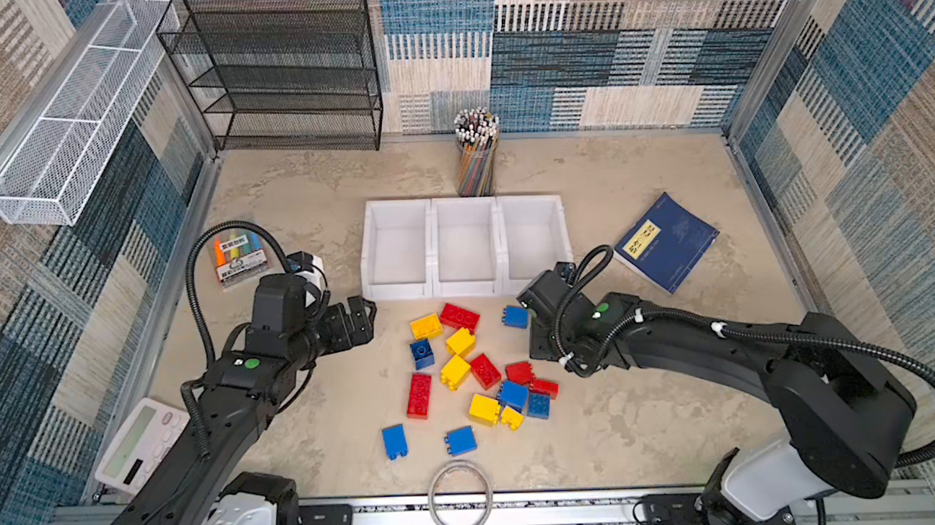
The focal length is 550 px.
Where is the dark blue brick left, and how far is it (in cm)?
(422, 351), 87.5 cm
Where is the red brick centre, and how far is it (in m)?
(481, 368), 0.884 m
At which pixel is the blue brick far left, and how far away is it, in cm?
(395, 440), 81.8 cm
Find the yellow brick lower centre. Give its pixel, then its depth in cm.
(457, 369), 87.1 cm
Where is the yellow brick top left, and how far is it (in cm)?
(429, 328), 93.2 cm
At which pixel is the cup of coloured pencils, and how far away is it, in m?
(477, 130), 0.981 m
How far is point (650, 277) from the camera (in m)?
0.986
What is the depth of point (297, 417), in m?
0.855
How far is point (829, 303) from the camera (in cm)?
98.0
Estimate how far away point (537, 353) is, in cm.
80.0
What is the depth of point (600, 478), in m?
0.794
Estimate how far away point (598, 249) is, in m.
0.795
